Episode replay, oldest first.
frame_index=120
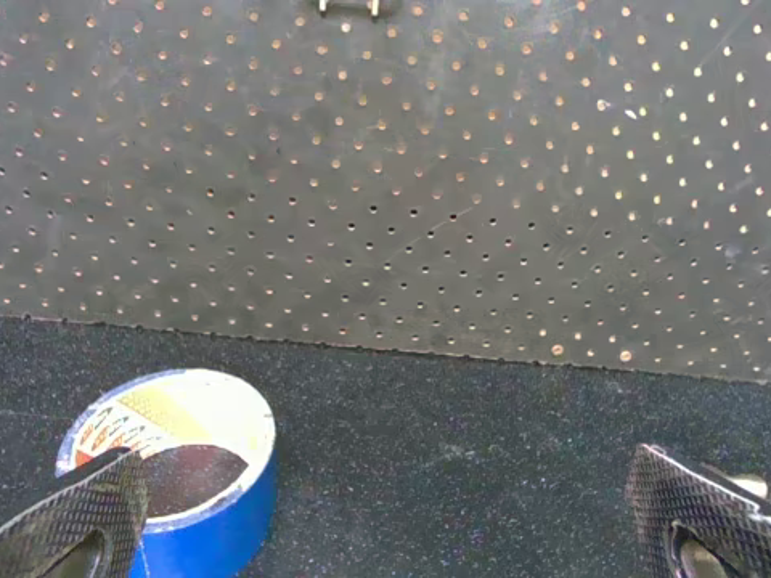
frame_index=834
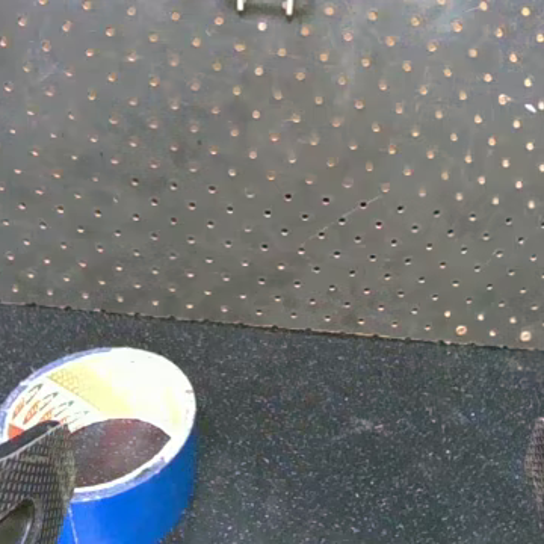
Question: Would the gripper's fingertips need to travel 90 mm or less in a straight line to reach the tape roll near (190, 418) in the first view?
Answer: No.

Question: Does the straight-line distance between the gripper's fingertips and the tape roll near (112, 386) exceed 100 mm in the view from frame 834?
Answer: Yes.

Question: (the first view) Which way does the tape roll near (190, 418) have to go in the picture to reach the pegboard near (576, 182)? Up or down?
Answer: Up.

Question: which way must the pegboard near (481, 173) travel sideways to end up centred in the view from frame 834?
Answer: Left.

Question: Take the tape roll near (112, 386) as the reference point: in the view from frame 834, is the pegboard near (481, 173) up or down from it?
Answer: Up.

